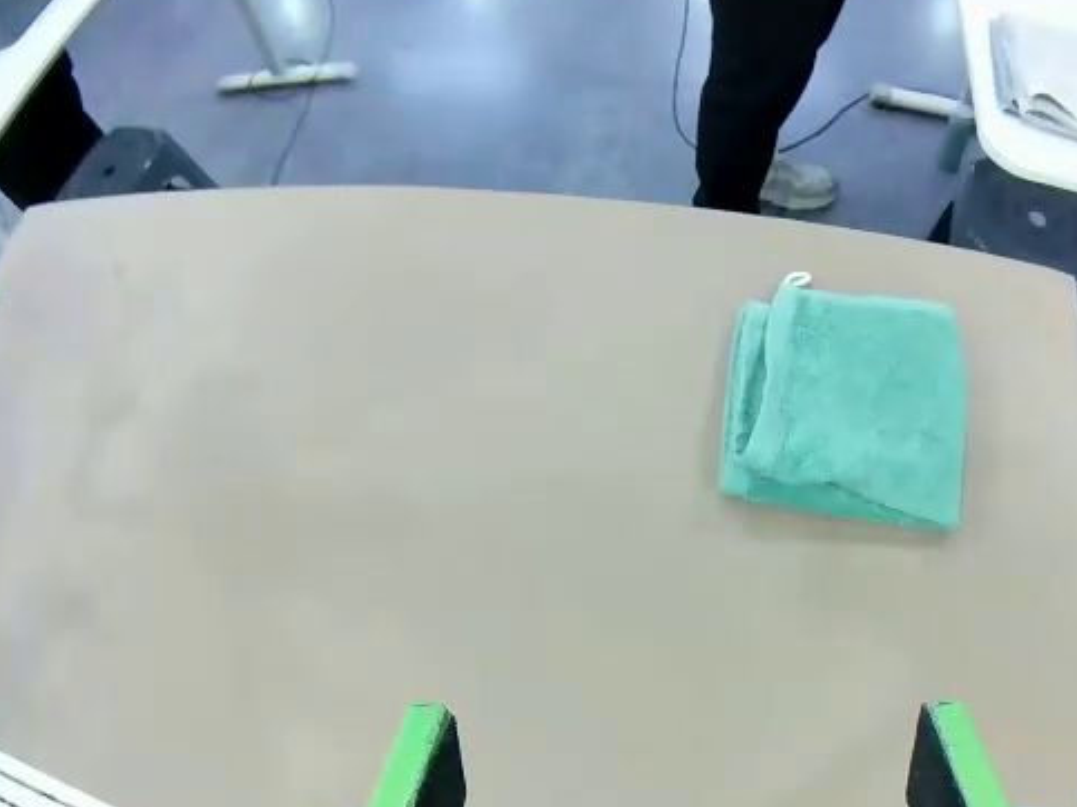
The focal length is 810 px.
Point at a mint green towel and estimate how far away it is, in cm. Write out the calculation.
Pixel: (843, 413)
Edge pixels: (727, 388), (963, 419)
Apparent size = sqrt((963 - 727)^2 + (419 - 388)^2) = 238 px
Real size ≈ 17.9 cm
Depth = focal length * real size / apparent size = 810 * 17.9 / 238 = 60.9 cm
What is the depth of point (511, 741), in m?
0.53
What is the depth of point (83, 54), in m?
2.25
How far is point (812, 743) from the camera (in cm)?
52.6
